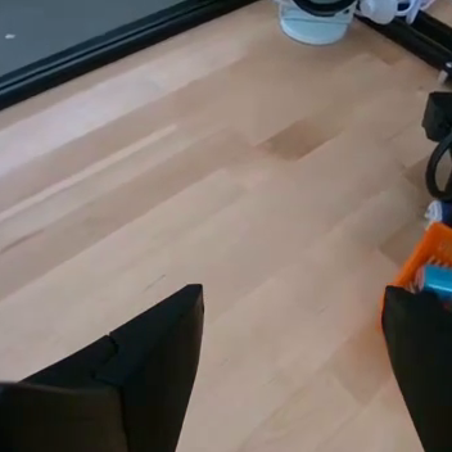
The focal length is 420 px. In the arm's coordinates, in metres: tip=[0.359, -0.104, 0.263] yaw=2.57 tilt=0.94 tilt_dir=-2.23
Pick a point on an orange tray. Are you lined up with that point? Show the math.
Orange tray: pixel (444, 249)
Where the gripper would land, going straight down: (228, 439)
Gap right in the picture ≈ 0.200 m
Gap up in the picture ≈ 0.160 m
Picture right, in the arm's axes = (cos(yaw), sin(yaw)) = (cos(2.57), sin(2.57)) = (-0.841, 0.541)
Picture up, in the arm's axes = (-sin(yaw), cos(yaw)) = (-0.541, -0.841)
Move = gap right × picture right + gap up × picture up = 0.200 × (-0.841, 0.541) + 0.160 × (-0.541, -0.841) = (-0.255, -0.026) m
New position = tip + move = (0.359, -0.104) + (-0.255, -0.026) = (0.104, -0.130) m
Length of the move = √((-0.255)² + (-0.026)²) = 0.256 m
Lined up (within 0.02 m)? 0.256 ≥ 0.02, so no
